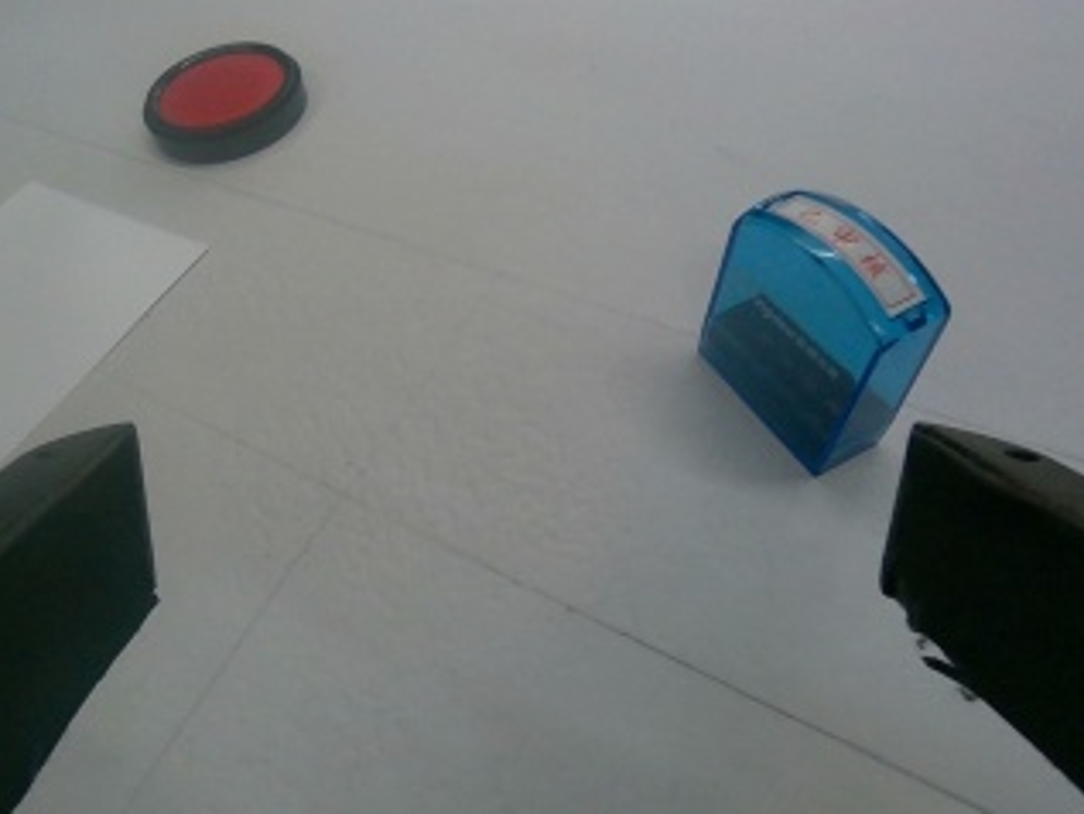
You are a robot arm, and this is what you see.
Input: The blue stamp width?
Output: 2.2 inches
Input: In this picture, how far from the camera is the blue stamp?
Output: 6.4 inches
